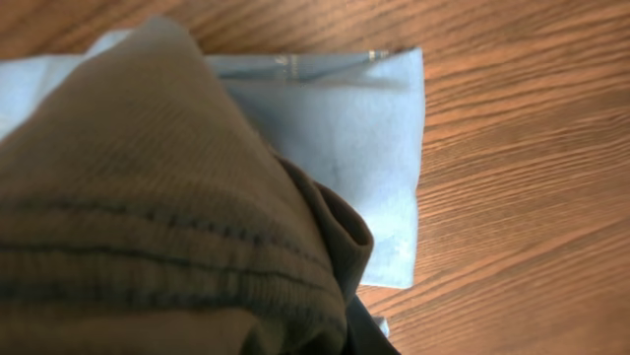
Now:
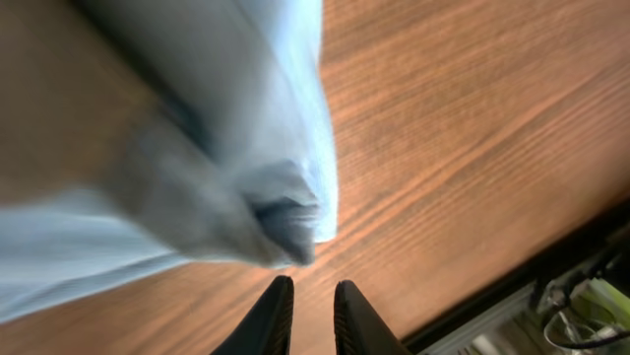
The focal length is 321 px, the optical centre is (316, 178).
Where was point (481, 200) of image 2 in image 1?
[530, 298]
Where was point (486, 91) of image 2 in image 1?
[524, 216]
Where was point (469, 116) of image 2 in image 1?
[511, 231]
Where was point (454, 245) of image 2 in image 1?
[507, 333]
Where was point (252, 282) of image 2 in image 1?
hidden
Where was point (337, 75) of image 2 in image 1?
[422, 195]
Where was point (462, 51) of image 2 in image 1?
[502, 191]
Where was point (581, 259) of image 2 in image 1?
out of view
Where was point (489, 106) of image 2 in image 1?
[528, 226]
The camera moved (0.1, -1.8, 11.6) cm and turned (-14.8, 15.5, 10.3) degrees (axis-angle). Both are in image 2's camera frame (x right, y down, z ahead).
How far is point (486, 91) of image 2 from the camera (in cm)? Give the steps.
In image 1: (524, 216)
Lens distortion: small
With the camera's turn undone = (524, 216) rotated by (14.8, -15.5, -10.3) degrees = (415, 106)
Parallax in x = 415 − 486 = -71 px
Pixels from centre = 415 − 316 = 99 px
Depth = (focal length × move right − pixels from centre × move ahead) / parallax = (321 × 0.1 − 99 × 11.6) / (-71) = (32.1 − 1148.4) / (-71) = -1116.3 / (-71) = 15.7 cm
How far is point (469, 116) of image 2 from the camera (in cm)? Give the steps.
In image 1: (511, 231)
Lens distortion: small
With the camera's turn undone = (511, 231) rotated by (14.8, -15.5, -10.3) degrees = (406, 122)
Parallax in x = 406 − 469 = -63 px
Pixels from centre = 406 − 316 = 90 px
Depth = (focal length × move right − pixels from centre × move ahead) / parallax = (321 × 0.1 − 90 × 11.6) / (-63) = (32.1 − 1044) / (-63) = -1011.9 / (-63) = 16.1 cm
